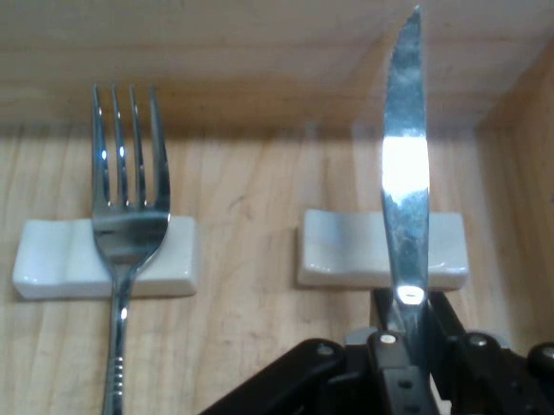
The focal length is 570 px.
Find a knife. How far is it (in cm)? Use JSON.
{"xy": [405, 178], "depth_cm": 18.8}
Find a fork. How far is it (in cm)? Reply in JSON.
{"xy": [130, 229], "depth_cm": 24.4}
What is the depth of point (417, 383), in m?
0.116
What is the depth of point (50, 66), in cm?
26.1
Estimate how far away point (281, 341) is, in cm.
24.9
